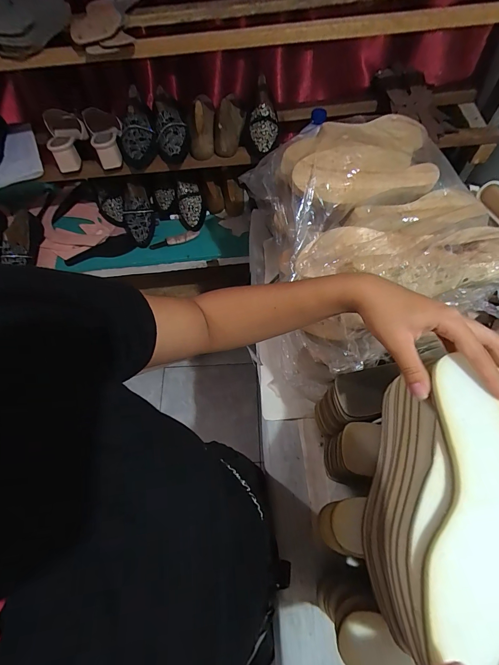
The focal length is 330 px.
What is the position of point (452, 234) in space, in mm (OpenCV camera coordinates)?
(248, -120, 405)

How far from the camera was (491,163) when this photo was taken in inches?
34.98

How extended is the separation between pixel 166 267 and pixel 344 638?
0.885m

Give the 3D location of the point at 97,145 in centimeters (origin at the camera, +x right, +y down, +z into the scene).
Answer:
(-35.4, -43.6, 77.0)

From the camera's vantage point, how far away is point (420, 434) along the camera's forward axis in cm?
28.4

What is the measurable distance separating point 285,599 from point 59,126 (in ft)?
3.754

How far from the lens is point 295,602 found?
44.8 cm

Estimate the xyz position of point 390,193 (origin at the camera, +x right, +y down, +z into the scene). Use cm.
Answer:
(20.5, -20.2, 48.0)

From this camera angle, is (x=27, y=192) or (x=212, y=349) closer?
(x=212, y=349)

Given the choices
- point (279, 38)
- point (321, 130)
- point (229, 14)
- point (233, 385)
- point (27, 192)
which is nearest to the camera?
point (321, 130)

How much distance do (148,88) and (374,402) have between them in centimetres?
97.9

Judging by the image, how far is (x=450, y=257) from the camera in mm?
382

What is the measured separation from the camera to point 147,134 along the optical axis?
32.11 inches

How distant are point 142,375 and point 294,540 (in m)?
0.429

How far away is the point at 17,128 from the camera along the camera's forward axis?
902 mm

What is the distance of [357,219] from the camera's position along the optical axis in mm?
468

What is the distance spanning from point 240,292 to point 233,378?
3.674ft

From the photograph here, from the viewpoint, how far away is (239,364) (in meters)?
1.449

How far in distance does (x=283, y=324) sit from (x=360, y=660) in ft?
1.041

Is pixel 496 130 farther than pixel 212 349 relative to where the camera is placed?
Yes

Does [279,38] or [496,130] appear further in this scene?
[496,130]

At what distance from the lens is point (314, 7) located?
71.9 centimetres

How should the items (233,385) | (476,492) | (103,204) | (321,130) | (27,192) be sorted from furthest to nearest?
(233,385)
(27,192)
(103,204)
(321,130)
(476,492)
